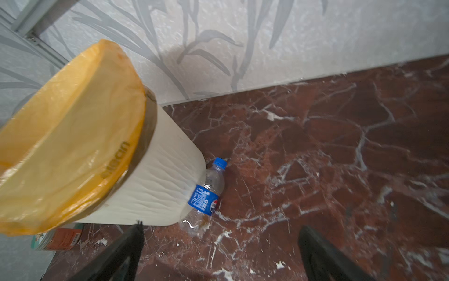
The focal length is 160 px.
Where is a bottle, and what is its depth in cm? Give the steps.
Pixel: (201, 204)
Endpoints: (193, 191), (217, 202)
Size in pixels = √((217 - 193)² + (202 - 191)²) = 26 px
Actual size ≈ 5.5 cm
Depth = focal length × actual size / size in pixels = 160 × 5.5 / 26 = 33.8 cm
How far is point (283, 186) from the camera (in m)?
0.32
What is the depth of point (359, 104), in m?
0.33
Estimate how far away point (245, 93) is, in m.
0.49
